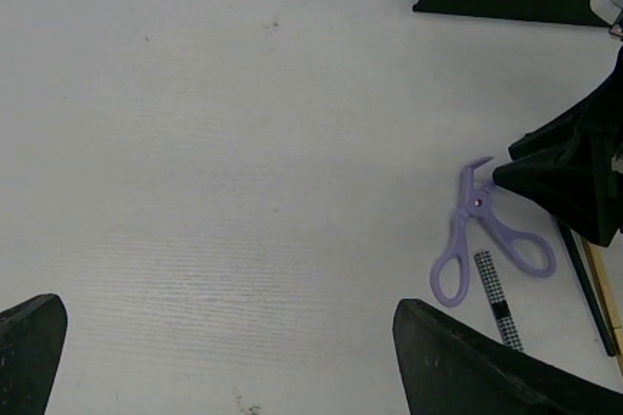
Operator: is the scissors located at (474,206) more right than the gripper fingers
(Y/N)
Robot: Y.
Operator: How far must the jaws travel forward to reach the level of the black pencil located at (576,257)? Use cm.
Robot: 15
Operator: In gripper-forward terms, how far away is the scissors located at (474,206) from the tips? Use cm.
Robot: 18
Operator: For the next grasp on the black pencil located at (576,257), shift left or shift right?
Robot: right
